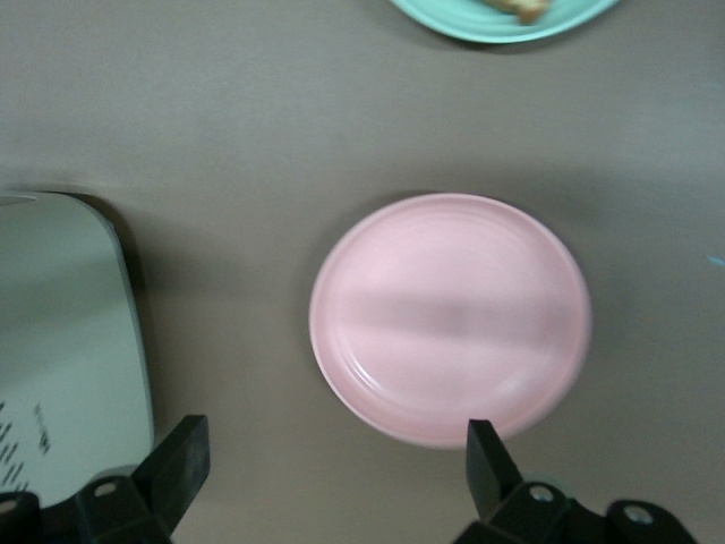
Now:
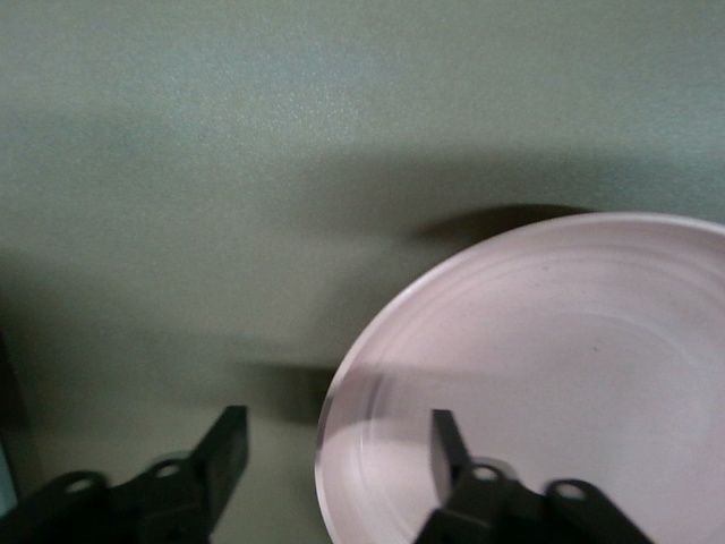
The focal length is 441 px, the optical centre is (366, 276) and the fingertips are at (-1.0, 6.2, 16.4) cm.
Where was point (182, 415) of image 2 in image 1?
[239, 306]
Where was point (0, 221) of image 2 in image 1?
[145, 198]
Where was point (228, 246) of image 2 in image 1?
[266, 211]
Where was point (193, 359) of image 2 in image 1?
[245, 274]
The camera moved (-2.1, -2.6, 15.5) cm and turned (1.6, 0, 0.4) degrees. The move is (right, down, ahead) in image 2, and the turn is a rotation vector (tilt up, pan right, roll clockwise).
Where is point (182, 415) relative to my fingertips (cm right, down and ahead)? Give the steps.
Match in image 1: (239, 306)
Lens distortion: small
Without the rotation = (239, 306) rotated by (-1.6, 0, -0.4) degrees = (239, 319)
Shift in y = 319 - 415 = -96 px
Pixels from centre = 319 - 276 = 43 px
Depth = (focal length × move down - pixels from centre × move ahead) / shift = (441 × (-2.6) - 43 × 15.5) / (-96) = (-1146.6 - 666.5) / (-96) = -1813.1 / (-96) = 18.9 cm
Right of the camera = (x - centre x) × depth / focal length = (182 - 366) × 18.9 / 441 = -7.9 cm
Down from the camera = (y - centre y) × depth / focal length = (415 - 276) × 18.9 / 441 = 6.0 cm
From the fingertips = (right, down, depth) - fingertips = (-7.9, 6.0, 18.9) - (-1.0, 6.2, 16.4) = (-6.9, -0.2, 2.5) cm
If I closed now, would that point be between the fingertips? no
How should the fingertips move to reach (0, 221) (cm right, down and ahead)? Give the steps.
Match in image 1: (145, 198)
Lens distortion: small
Without the rotation = (145, 198) rotated by (-1.6, 0, -0.4) degrees = (145, 212)
Shift in x = 145 - 0 = 145 px
Pixels from centre = 145 - 366 = -221 px
Depth = (focal length × move right - pixels from centre × move ahead) / shift = (441 × (-2.1) - (-221) × 15.5) / 145 = (-926.1 - (-3425.5)) / 145 = 2499.4 / 145 = 17.2 cm
Right of the camera = (x - centre x) × depth / focal length = (0 - 366) × 17.2 / 441 = -14.3 cm
Down from the camera = (y - centre y) × depth / focal length = (221 - 276) × 17.2 / 441 = -2.1 cm
From the fingertips = (right, down, depth) - fingertips = (-14.3, -2.1, 17.2) - (-1.0, 6.2, 16.4) = (-13.3, -8.3, 0.8) cm
If I closed now, would that point be between the fingertips? no
